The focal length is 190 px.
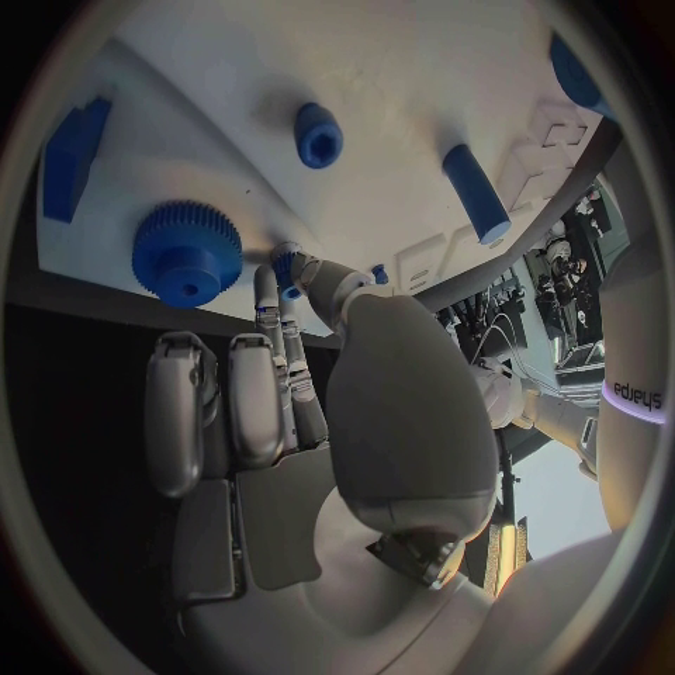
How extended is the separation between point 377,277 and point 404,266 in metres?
0.03

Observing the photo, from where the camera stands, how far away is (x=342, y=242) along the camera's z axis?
115 mm

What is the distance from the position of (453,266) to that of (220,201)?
26.9cm

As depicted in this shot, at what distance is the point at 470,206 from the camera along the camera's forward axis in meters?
0.06

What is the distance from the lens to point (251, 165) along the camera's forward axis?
62 millimetres

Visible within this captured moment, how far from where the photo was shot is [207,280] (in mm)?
83

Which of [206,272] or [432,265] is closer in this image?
[206,272]

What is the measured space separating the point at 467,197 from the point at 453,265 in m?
0.19

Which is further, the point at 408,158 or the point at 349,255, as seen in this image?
the point at 349,255

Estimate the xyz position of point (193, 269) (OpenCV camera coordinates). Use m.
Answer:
(-0.065, -0.026, 0.072)

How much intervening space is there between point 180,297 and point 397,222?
0.15 m

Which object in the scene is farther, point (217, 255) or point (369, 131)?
point (217, 255)

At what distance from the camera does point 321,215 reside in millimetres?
88

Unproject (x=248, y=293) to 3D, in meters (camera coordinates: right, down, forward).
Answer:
(-0.072, -0.030, 0.151)

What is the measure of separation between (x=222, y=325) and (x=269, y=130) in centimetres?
19.5

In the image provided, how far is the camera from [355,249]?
0.15 m

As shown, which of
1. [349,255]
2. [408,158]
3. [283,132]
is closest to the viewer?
[283,132]

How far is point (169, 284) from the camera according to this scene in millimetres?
72

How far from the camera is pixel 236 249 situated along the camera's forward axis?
89 mm

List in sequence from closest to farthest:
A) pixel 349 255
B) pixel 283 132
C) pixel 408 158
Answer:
pixel 283 132
pixel 408 158
pixel 349 255

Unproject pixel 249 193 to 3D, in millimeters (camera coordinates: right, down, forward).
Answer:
(-39, -54, 74)

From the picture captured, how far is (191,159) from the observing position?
0.05m
